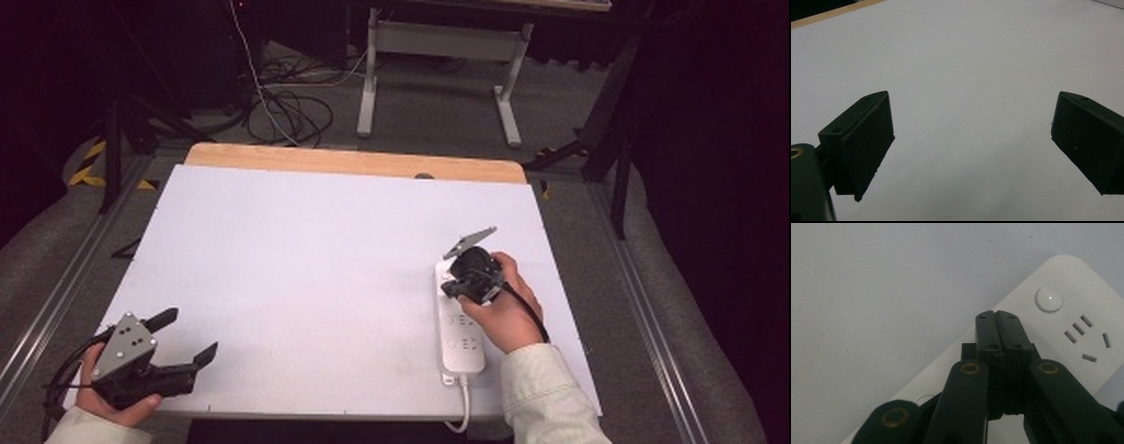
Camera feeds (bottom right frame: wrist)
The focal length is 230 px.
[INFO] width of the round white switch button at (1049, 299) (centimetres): 1.5
